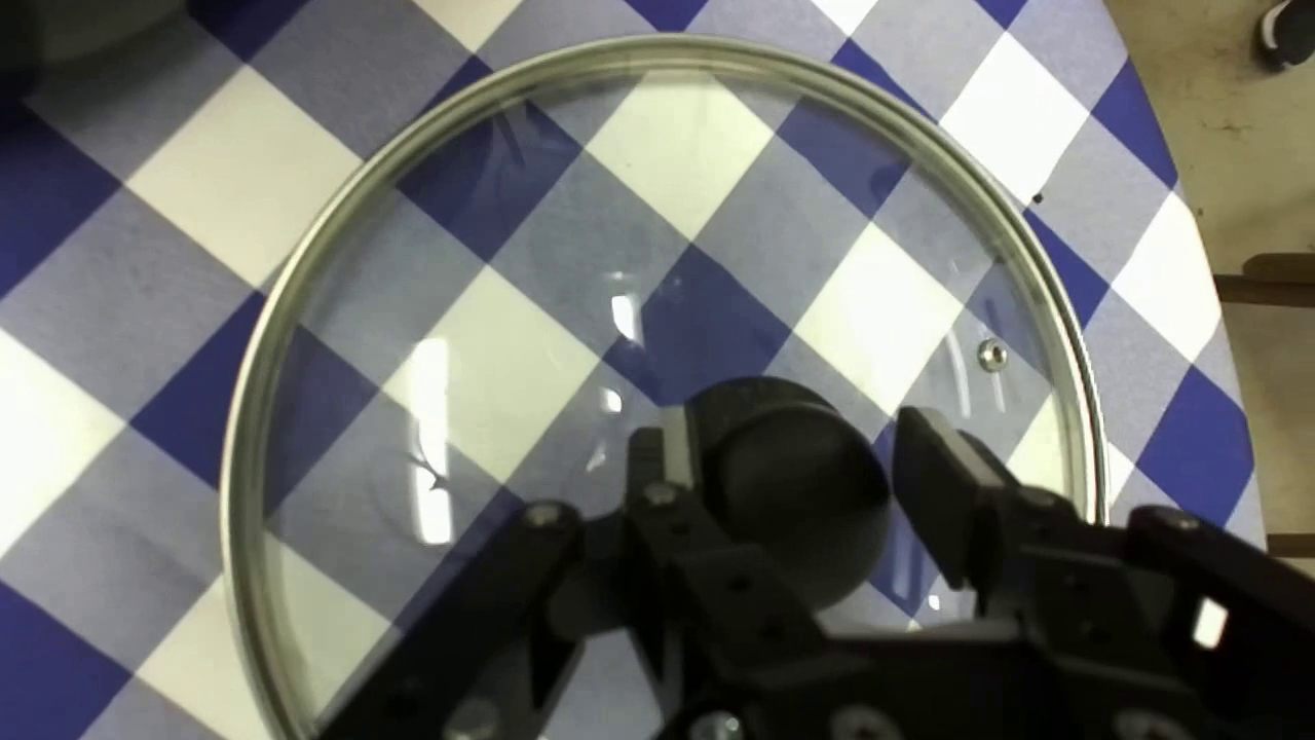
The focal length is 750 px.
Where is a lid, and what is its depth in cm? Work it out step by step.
Location: (669, 217)
Opposite edges: (226, 451), (1028, 231)
Apparent size = sqrt((1028 - 226)^2 + (451 - 231)^2) = 832 px
True size ≈ 23.0 cm
Depth = focal length * true size / apparent size = 750 * 23.0 / 832 = 20.7 cm
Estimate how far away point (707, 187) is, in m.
0.219
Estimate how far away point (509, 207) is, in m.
0.207
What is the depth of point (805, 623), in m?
0.091
